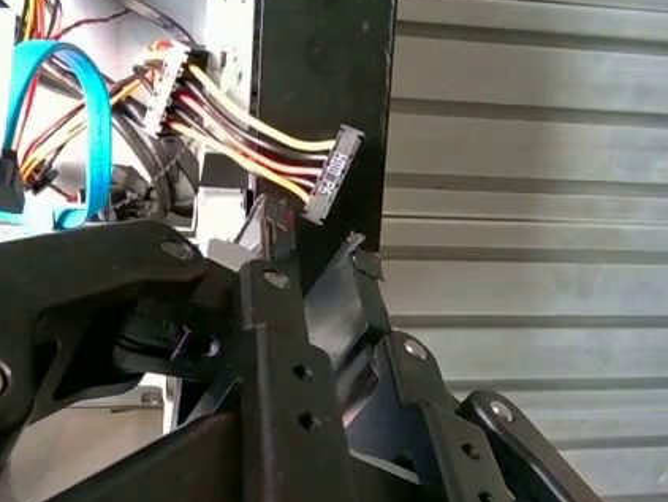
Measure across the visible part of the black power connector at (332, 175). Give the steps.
Physical size ~ 2.4 cm
Endpoints: (311, 222), (354, 128)
Size in the image = sqrt((354 - 311)**2 + (222 - 128)**2) = 103 px
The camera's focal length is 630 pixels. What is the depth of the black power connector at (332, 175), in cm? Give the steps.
Depth = focal length * physical size / size in the image = 630 * 2.4 / 103 = 14.7 cm
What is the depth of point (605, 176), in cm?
36.4
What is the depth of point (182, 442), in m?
0.079
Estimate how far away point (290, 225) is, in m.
0.145
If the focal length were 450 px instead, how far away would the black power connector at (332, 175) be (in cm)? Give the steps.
Depth = focal length * physical size / size in the image = 450 * 2.4 / 103 = 10.5 cm
